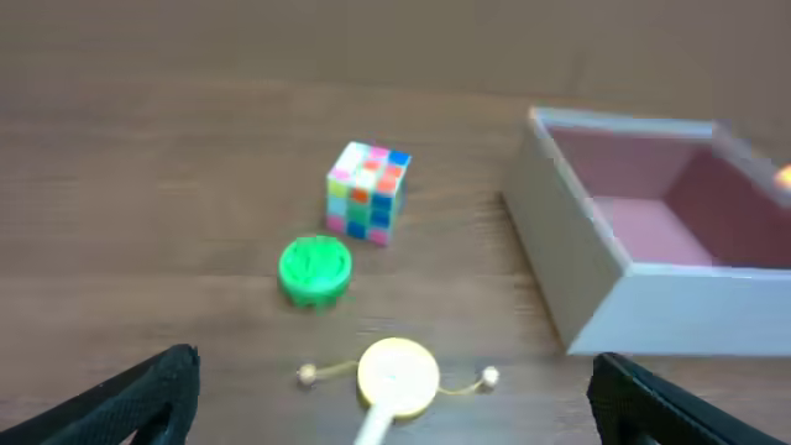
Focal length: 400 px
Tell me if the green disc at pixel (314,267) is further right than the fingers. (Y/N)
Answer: N.
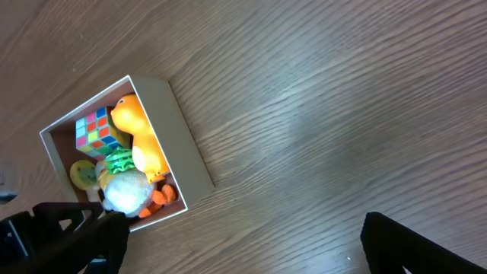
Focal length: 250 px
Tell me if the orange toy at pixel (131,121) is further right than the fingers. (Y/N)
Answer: N.
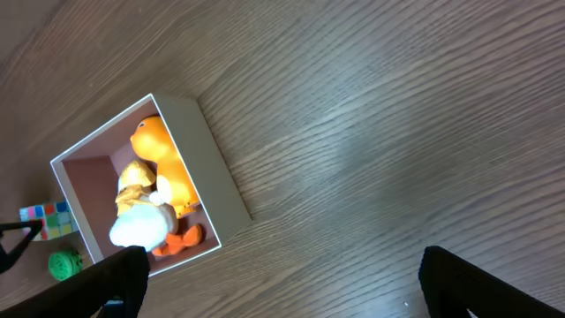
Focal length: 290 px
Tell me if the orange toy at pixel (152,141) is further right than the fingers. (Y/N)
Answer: N.
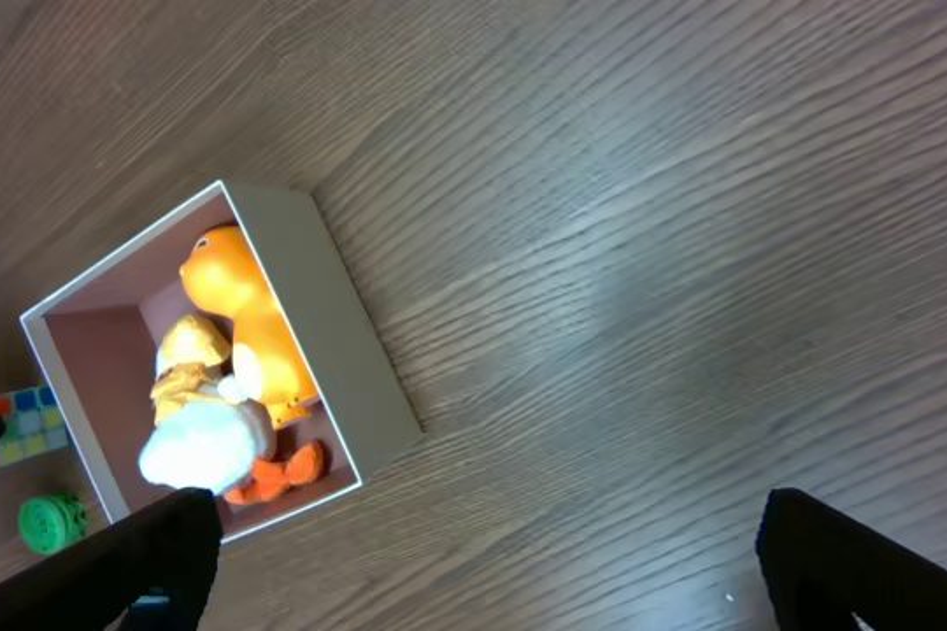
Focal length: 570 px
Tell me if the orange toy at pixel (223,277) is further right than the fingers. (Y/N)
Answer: N.
